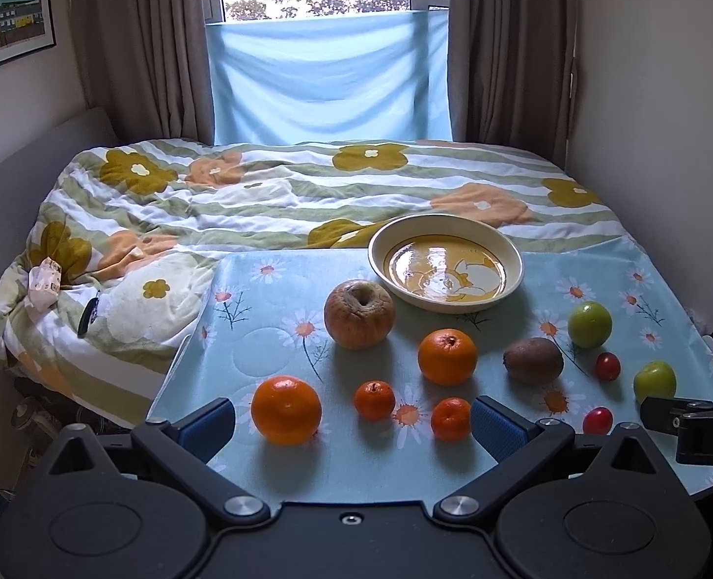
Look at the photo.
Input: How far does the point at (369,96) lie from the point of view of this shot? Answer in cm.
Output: 153.4
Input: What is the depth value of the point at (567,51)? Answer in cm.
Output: 110.8
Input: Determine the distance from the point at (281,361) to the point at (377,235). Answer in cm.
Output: 21.3
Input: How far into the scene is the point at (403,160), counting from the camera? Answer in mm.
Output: 1201
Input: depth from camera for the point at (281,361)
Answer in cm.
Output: 37.6
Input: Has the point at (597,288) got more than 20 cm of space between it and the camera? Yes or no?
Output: Yes.
